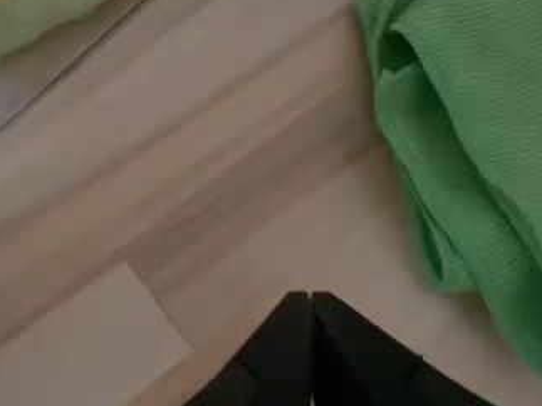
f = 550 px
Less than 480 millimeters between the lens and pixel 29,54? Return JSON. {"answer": true}
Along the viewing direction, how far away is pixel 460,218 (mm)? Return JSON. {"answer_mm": 179}
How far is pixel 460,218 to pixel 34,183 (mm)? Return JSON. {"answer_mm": 152}
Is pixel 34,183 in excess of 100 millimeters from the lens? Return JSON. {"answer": true}
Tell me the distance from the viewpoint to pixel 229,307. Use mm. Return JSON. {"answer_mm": 195}
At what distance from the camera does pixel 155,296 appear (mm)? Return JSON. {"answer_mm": 194}
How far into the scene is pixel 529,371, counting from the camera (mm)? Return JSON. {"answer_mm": 196}
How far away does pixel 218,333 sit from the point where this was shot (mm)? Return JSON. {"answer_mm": 193}
